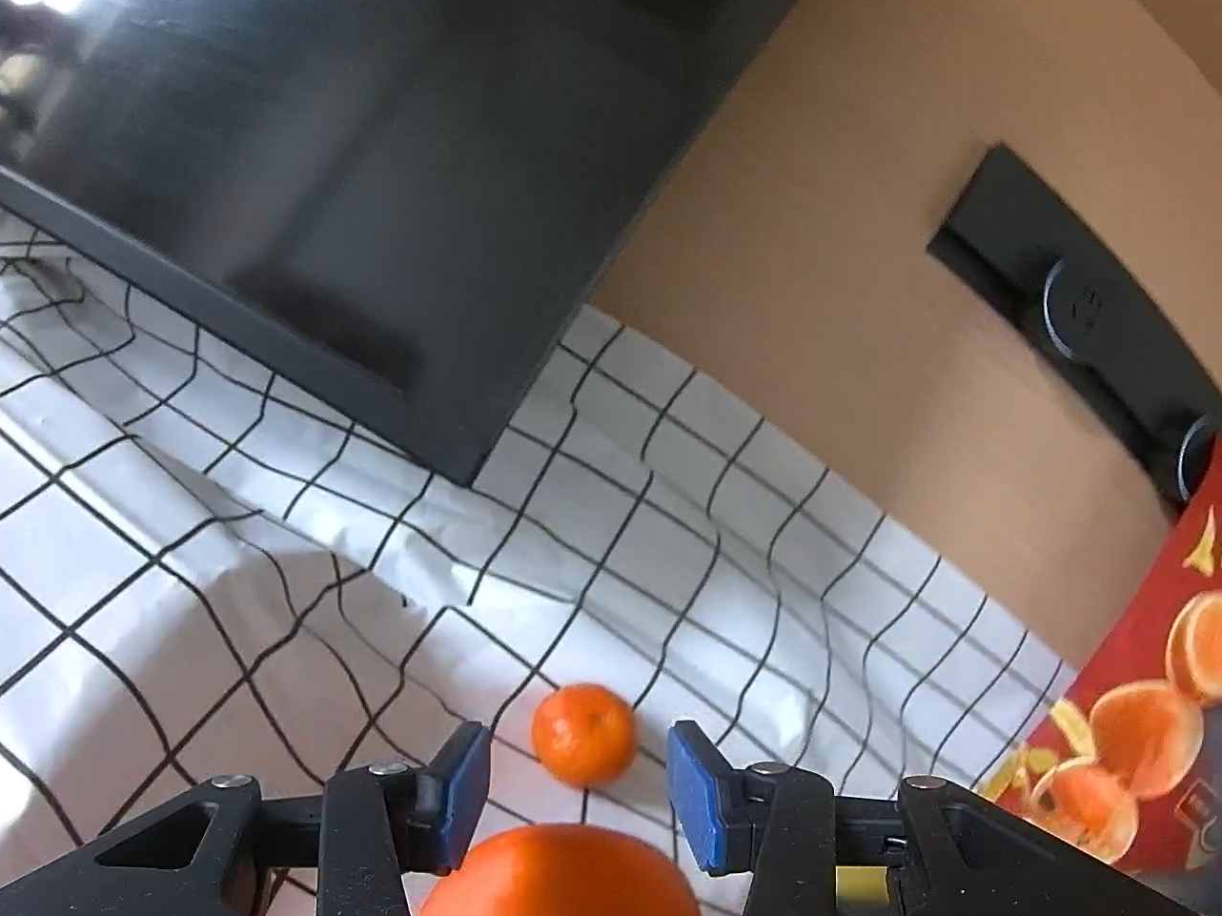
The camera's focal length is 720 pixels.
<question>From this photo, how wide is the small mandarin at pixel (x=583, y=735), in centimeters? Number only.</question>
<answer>4.6</answer>
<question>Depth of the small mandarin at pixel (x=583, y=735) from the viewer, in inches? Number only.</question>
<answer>11.2</answer>
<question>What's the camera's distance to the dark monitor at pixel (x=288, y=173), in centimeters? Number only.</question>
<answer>22.3</answer>
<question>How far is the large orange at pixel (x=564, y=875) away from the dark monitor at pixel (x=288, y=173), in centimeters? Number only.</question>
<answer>25.3</answer>
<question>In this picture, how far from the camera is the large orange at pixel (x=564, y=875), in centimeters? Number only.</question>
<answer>16.0</answer>
